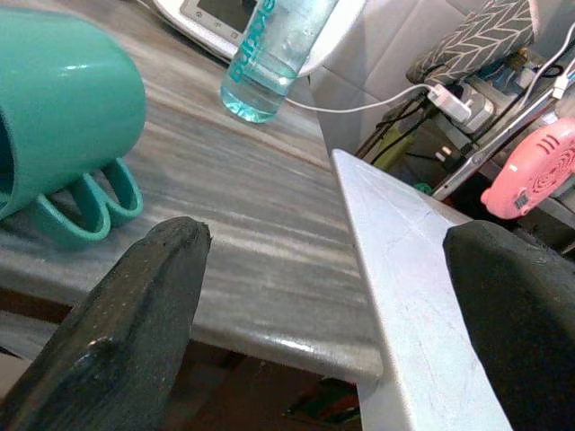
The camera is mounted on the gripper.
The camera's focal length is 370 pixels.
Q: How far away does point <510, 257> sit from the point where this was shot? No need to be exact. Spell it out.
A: seven centimetres
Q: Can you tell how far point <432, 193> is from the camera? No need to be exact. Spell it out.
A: fifty-nine centimetres
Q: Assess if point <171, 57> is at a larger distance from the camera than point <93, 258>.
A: yes
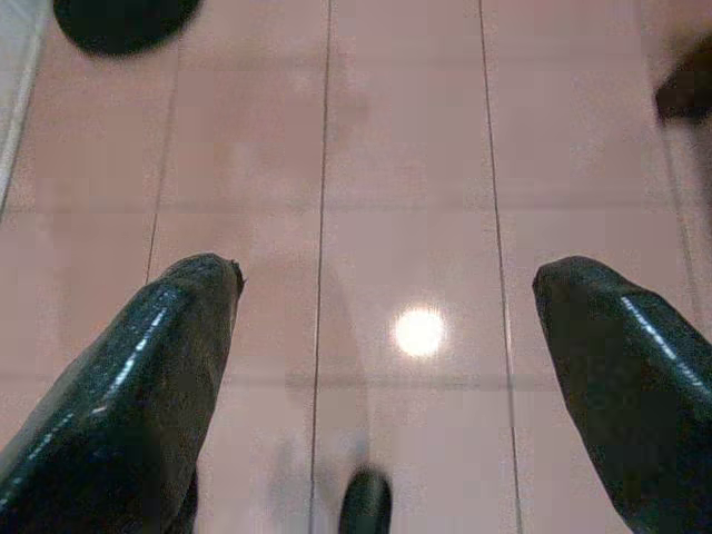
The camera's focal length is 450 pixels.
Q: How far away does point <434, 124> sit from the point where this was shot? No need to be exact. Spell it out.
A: eighty-four centimetres
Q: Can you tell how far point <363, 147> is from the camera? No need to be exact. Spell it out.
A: eighty-three centimetres
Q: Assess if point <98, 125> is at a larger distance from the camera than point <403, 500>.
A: yes
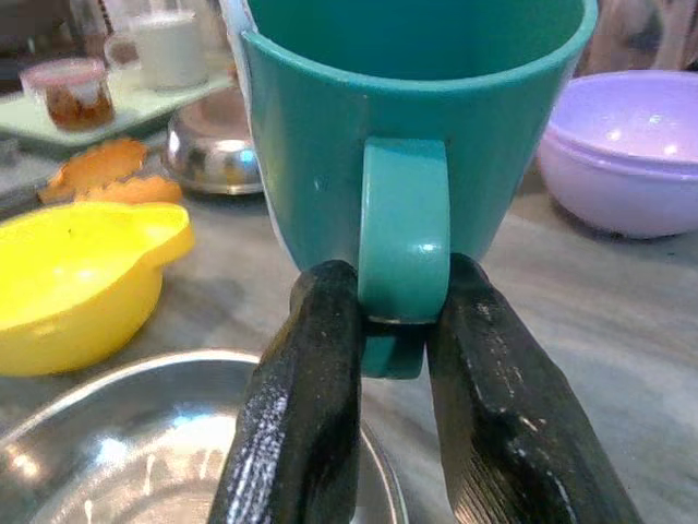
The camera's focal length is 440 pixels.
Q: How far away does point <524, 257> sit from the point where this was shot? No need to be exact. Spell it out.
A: twenty-eight centimetres
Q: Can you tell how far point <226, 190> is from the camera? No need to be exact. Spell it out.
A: thirty-five centimetres
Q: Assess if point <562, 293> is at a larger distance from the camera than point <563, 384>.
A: yes
